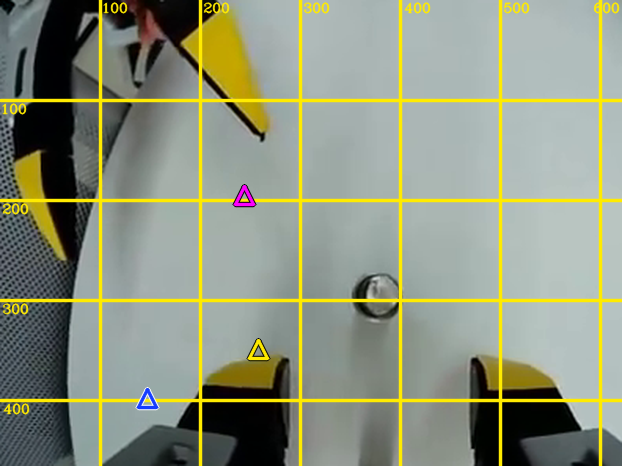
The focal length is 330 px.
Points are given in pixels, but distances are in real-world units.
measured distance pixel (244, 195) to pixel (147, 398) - 13 cm
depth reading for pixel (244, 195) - 17 cm
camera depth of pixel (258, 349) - 15 cm
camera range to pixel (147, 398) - 15 cm
